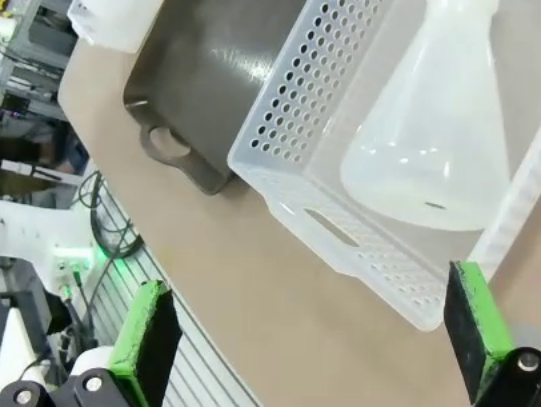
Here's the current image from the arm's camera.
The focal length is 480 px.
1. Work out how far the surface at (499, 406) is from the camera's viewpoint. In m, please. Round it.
0.08m
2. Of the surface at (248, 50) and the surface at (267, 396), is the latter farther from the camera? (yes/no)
no
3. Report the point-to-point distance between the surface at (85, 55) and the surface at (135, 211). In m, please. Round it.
0.42m
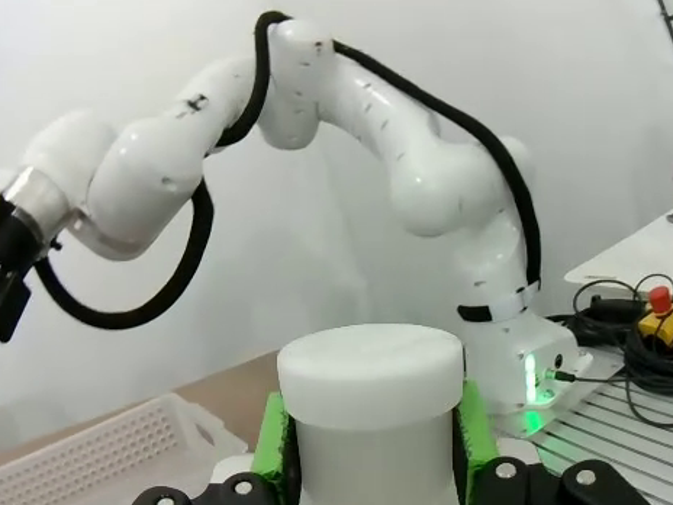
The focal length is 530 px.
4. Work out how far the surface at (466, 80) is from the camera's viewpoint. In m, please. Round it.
1.57m
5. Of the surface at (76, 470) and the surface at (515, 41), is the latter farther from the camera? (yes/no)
yes
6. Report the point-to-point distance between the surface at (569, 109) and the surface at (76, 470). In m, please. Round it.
1.83m
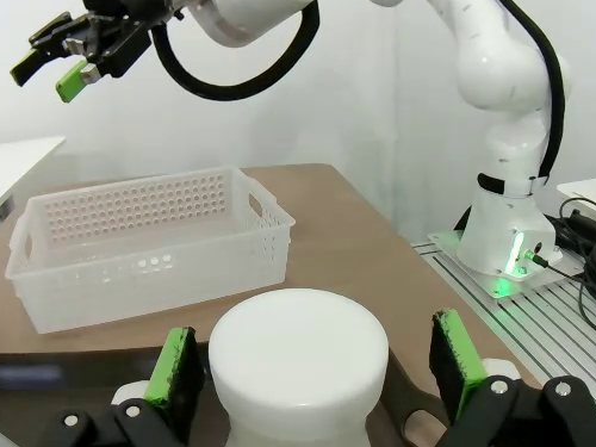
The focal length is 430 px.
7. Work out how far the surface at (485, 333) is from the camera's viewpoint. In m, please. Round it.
0.38m
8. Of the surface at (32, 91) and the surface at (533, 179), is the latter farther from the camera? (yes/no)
no
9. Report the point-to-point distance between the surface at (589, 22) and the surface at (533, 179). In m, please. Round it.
1.30m
